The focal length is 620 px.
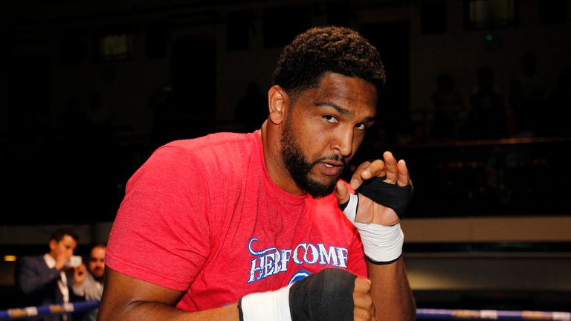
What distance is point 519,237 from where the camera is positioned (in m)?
7.65

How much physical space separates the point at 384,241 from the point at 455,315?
243 cm

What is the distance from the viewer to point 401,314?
2.22 m

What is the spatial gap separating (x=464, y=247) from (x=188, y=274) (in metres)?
6.60

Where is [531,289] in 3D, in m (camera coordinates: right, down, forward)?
(3.09, 1.62, 7.83)

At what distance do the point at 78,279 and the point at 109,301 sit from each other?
4.74 meters

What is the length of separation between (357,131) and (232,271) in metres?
0.61

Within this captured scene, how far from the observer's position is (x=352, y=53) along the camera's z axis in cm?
203

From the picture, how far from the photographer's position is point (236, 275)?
6.43 feet

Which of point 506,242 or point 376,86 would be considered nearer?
point 376,86

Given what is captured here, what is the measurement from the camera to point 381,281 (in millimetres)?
2209

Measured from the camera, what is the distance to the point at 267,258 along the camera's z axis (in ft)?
6.64

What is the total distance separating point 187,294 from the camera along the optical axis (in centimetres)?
203

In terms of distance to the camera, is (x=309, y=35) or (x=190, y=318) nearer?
(x=190, y=318)

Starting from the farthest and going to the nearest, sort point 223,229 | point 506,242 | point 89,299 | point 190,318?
point 506,242, point 89,299, point 223,229, point 190,318

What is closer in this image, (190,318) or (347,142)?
(190,318)

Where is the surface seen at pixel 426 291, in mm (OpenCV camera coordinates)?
(1913, 1782, 8453)

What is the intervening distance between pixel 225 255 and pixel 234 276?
7cm

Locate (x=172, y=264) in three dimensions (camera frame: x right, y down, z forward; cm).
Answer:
(-31, 28, 170)

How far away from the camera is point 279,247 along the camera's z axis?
2090mm

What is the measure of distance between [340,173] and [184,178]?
57cm

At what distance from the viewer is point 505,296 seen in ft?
26.3

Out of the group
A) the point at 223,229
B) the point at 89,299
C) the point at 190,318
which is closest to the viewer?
the point at 190,318
